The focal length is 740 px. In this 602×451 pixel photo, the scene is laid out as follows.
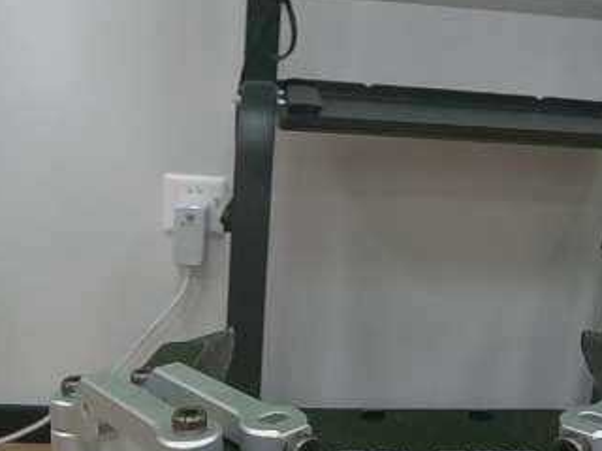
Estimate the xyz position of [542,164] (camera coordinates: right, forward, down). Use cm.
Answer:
(34.3, 101.7, -8.7)

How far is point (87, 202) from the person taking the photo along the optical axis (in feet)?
3.423

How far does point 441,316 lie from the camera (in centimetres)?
109.5

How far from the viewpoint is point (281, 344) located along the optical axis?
3.632 ft

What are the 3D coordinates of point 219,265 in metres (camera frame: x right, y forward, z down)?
(-0.113, 1.064, 0.056)

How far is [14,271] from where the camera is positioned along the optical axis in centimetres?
107.6

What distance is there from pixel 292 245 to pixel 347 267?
85 mm

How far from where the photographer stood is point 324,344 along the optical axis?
1.108 metres

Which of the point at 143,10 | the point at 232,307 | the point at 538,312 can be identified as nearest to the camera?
the point at 232,307

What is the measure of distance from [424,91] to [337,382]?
472mm

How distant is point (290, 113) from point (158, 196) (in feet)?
1.219

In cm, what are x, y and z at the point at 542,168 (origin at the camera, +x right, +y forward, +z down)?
(34.5, 102.1, -8.2)

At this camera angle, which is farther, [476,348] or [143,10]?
[476,348]

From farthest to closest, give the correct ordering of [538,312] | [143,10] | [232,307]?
[538,312] → [143,10] → [232,307]

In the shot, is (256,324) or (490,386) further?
(490,386)

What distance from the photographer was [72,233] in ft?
3.471

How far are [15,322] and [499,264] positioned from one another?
701mm

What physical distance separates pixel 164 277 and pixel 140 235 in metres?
0.070

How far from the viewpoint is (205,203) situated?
1029 millimetres

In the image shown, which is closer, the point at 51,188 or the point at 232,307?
the point at 232,307

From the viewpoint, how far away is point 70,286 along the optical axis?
1.083 metres

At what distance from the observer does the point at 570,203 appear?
3.405 feet

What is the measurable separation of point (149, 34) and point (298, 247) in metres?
0.353
